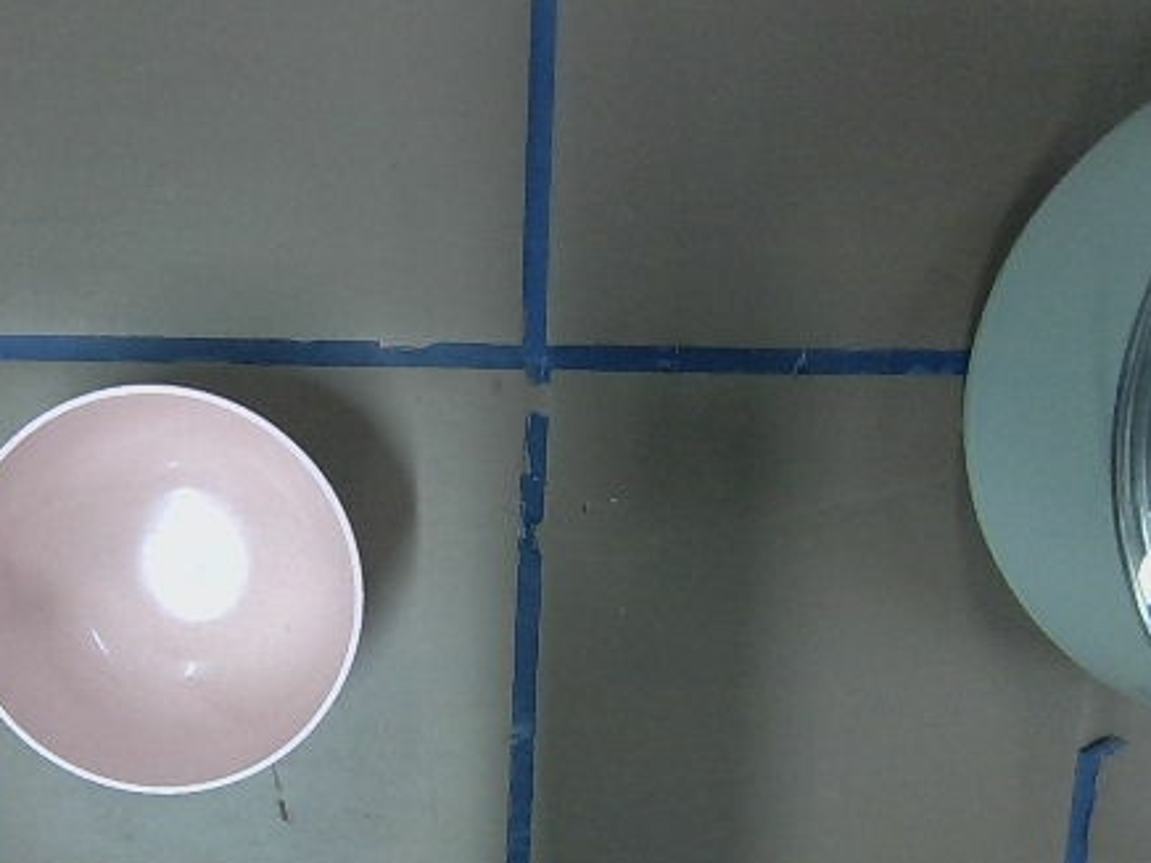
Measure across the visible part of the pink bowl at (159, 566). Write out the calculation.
Physical size: about 15.3 cm
Edge pixels: (157, 386), (157, 790)
Size in pixels = 790 - 386 = 404 px
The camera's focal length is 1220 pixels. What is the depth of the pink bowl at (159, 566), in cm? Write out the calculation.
Distance = focal length * physical size / size in pixels = 1220 * 15.3 / 404 = 46.2 cm
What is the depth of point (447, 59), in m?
0.48
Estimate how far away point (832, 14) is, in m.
0.47
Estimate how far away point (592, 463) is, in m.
0.50
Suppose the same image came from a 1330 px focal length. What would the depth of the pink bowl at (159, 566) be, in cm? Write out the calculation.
Distance = focal length * physical size / size in pixels = 1330 * 15.3 / 404 = 50.4 cm
